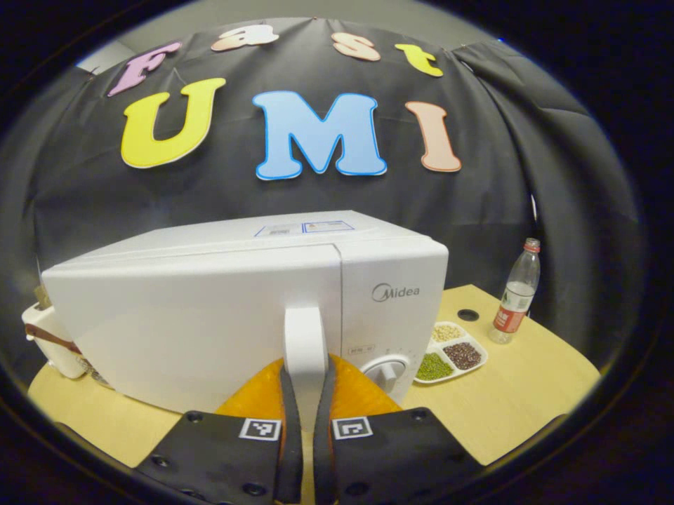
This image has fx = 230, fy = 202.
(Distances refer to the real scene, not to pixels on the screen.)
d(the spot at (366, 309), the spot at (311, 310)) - 3.5 cm
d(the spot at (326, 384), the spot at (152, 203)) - 66.3 cm
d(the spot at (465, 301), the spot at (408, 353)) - 50.7 cm
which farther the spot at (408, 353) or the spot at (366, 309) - The spot at (408, 353)
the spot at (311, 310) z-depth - 12.5 cm
